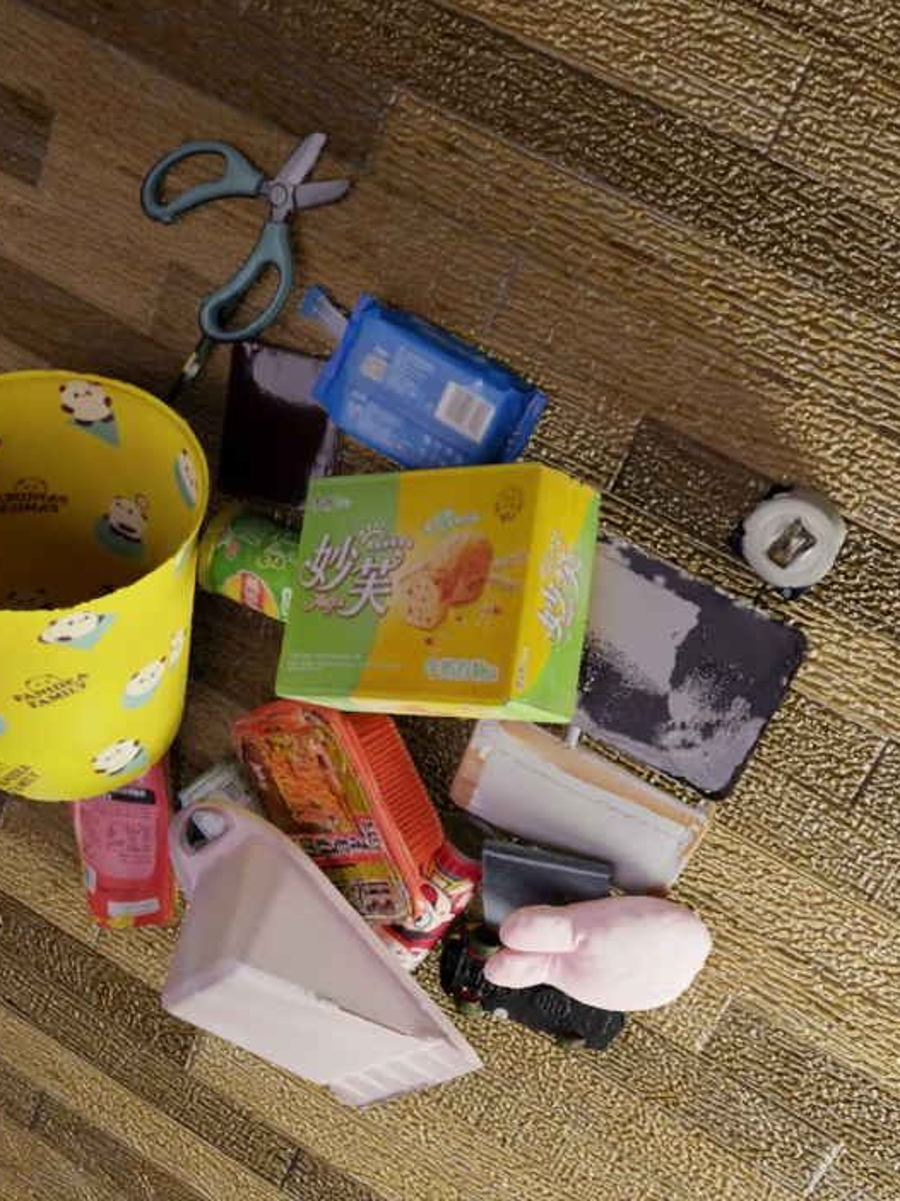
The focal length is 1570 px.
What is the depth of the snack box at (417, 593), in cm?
103.9
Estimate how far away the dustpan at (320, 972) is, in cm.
124.5
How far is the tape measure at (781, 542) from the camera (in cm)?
104.3
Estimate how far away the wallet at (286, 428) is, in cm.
117.7
